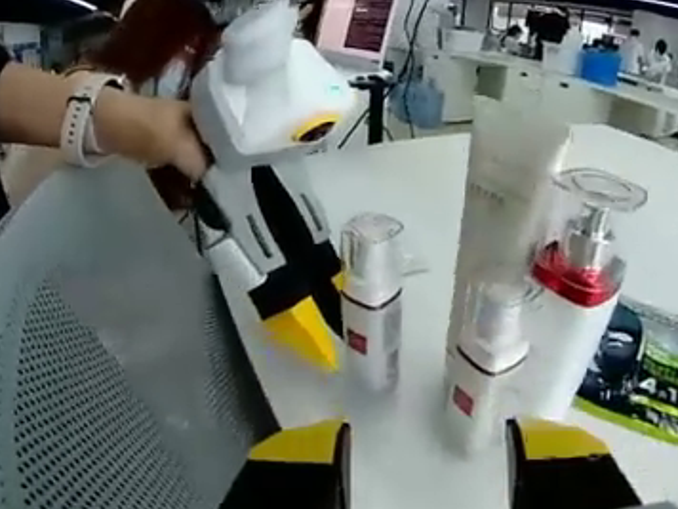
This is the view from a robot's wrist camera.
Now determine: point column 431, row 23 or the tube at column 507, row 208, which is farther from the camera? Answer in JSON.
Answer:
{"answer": "point column 431, row 23"}
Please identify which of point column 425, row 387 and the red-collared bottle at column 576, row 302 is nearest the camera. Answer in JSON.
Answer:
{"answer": "red-collared bottle at column 576, row 302"}
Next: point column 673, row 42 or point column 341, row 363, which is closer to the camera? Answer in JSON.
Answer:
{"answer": "point column 341, row 363"}
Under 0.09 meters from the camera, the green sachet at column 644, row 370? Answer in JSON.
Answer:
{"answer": false}
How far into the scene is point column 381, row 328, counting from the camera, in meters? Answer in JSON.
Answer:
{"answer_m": 0.221}
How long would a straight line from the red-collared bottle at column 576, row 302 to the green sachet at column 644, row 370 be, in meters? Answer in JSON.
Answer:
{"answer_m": 0.174}
